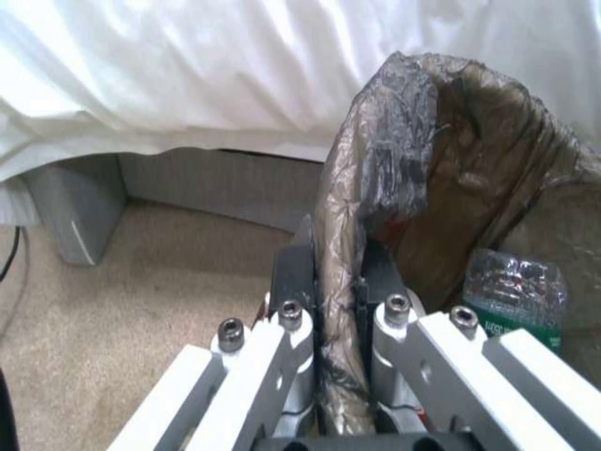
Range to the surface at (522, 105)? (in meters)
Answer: 0.154 meters
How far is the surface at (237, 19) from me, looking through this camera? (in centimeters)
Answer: 38.8 centimeters
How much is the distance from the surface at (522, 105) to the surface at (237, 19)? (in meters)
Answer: 0.339 meters
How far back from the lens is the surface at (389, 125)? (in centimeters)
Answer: 13.1 centimeters
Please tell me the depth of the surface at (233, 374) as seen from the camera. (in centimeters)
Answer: 7.6 centimeters
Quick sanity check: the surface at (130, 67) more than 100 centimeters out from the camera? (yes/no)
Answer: No
